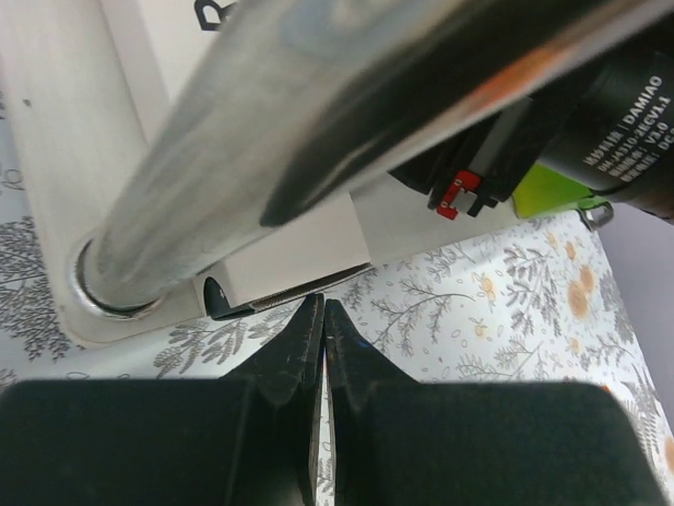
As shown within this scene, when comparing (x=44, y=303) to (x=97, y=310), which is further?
(x=44, y=303)

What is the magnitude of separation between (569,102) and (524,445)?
12.1 centimetres

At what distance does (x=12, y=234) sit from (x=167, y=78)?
10.4 centimetres

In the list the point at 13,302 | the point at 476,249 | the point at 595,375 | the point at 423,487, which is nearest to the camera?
the point at 423,487

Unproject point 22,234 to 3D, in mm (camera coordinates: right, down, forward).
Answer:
(-131, -8, 174)

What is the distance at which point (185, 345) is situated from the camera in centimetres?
20.3

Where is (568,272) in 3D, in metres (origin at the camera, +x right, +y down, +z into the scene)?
(0.245, 0.021, 0.456)

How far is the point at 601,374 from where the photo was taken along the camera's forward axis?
44.5cm

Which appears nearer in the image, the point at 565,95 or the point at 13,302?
the point at 565,95

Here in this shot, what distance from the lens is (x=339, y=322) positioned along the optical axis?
0.116 metres

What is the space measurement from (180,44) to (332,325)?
0.097 meters

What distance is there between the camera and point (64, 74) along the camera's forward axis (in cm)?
13.7

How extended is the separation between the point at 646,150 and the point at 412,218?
0.109 meters

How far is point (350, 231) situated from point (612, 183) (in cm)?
9.1

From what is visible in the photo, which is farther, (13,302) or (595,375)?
(595,375)

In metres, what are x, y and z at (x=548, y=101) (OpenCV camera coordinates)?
(0.062, -0.044, 0.125)

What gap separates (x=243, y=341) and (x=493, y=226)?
166mm

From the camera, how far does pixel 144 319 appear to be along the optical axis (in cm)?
13.5

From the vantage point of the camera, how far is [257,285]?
143 mm

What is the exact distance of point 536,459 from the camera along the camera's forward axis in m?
0.030

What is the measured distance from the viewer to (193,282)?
0.479ft

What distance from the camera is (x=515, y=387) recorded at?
3.3 centimetres

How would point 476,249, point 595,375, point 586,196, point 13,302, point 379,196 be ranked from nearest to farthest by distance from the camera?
point 13,302, point 379,196, point 586,196, point 476,249, point 595,375
